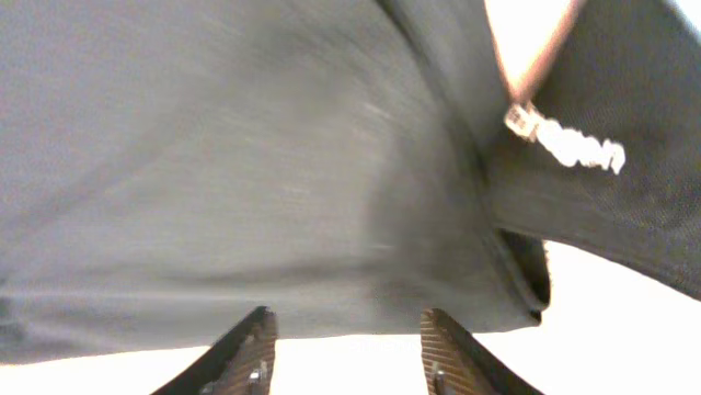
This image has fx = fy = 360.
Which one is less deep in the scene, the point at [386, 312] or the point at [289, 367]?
The point at [386, 312].

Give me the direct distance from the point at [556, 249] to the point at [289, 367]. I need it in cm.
Roughly 16.4 cm.

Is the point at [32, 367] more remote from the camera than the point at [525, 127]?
Yes.

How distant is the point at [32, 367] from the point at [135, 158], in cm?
Roughly 32.5 cm.

